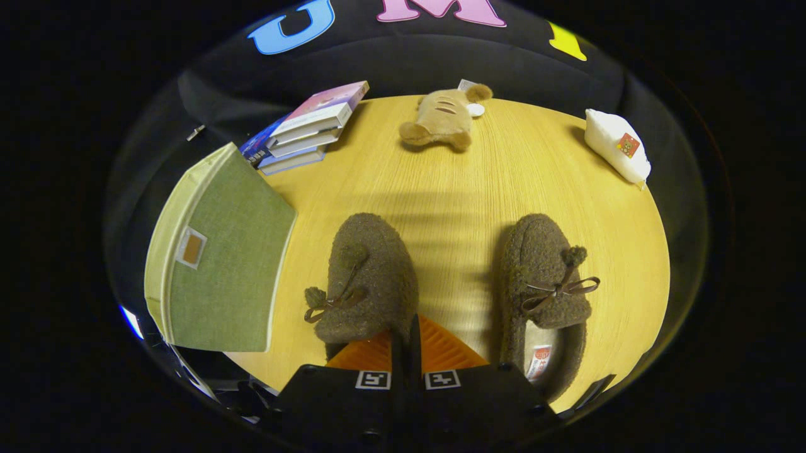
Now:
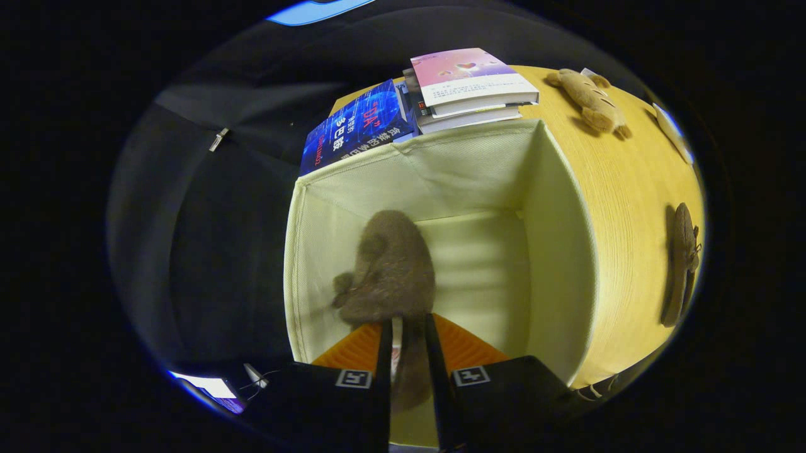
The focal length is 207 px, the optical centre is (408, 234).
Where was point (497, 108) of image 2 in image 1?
[314, 135]
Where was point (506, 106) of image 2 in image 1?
[320, 132]
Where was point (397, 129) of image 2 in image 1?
[263, 152]
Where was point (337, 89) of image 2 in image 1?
[284, 112]
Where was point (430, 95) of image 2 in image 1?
[279, 128]
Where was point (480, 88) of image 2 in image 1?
[305, 120]
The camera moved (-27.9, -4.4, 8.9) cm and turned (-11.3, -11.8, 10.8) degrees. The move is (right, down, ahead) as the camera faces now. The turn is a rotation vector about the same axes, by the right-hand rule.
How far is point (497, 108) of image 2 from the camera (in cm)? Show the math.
In image 1: (314, 135)
Lens distortion: too large to triangulate
Depth by eye ≈ 21.5 cm
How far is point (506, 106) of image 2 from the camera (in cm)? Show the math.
In image 1: (320, 132)
Lens distortion: too large to triangulate
Depth by eye ≈ 20.6 cm
